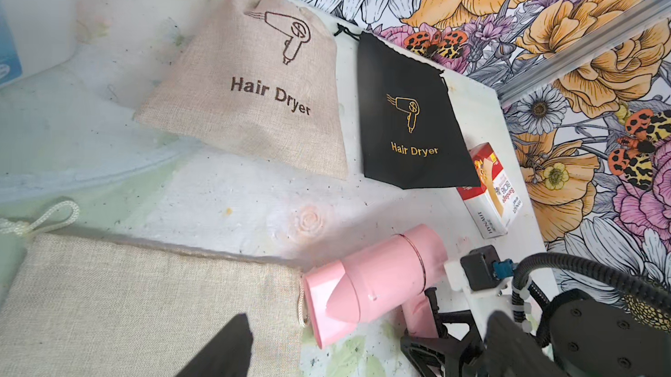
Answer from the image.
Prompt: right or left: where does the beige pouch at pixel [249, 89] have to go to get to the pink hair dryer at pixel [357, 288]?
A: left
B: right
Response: B

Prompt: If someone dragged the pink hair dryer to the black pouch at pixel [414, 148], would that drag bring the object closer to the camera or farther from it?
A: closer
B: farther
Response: B

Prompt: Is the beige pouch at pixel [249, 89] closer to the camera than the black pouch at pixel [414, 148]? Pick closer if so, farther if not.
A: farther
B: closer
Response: B

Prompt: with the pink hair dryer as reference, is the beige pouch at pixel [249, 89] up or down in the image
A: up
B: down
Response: A

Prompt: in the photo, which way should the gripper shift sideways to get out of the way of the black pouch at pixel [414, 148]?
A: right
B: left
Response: B

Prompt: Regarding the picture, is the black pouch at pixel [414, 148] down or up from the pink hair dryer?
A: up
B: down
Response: A

